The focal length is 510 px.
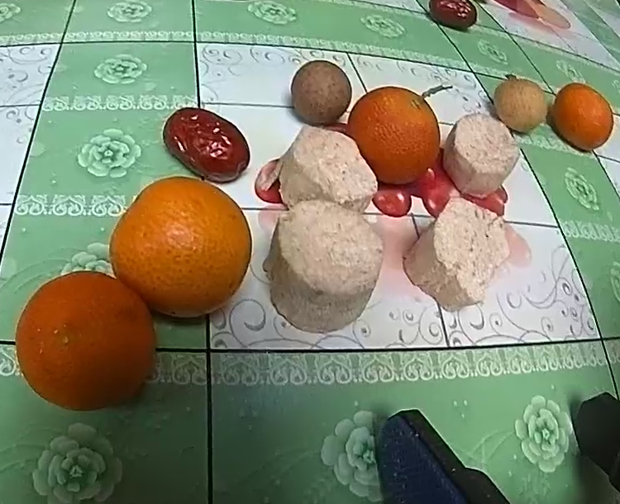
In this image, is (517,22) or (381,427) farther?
(517,22)

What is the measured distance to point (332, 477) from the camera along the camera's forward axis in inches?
4.37

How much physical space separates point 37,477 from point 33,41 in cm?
18.2

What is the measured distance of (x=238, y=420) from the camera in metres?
0.114

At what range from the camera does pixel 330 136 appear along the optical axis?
0.154 metres

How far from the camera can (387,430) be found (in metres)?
0.113

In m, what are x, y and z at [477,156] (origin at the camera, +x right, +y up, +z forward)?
(0.059, 0.032, 0.167)

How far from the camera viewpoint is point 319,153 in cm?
14.9

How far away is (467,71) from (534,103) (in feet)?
0.164

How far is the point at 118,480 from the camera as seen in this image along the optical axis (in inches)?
3.85

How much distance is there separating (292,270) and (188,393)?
38 millimetres

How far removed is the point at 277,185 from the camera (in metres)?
0.160

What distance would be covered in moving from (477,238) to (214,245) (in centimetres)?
7.8

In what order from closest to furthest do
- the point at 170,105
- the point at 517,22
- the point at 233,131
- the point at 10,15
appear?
1. the point at 233,131
2. the point at 170,105
3. the point at 10,15
4. the point at 517,22

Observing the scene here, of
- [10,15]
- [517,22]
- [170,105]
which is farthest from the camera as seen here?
[517,22]

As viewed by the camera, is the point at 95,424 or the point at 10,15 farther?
the point at 10,15

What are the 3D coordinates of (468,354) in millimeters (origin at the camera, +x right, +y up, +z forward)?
(47, -28, 141)

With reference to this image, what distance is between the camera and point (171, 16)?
21.3cm

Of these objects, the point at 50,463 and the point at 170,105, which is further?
the point at 170,105

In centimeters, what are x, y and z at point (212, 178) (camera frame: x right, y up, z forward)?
(-2.9, 2.2, 15.1)

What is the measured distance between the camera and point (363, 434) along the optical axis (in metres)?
0.119

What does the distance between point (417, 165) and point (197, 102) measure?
0.266ft

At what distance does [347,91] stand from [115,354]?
0.396ft
